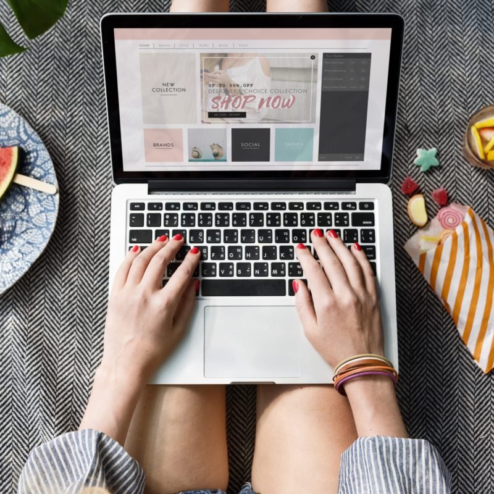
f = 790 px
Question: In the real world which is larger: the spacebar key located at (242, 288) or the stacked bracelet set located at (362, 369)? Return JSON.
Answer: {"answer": "spacebar key"}

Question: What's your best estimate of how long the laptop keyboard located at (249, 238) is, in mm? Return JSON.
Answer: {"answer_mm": 270}

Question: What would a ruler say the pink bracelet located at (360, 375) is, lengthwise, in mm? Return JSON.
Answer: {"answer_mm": 61}

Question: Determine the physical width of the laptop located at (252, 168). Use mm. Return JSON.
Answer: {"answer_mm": 300}

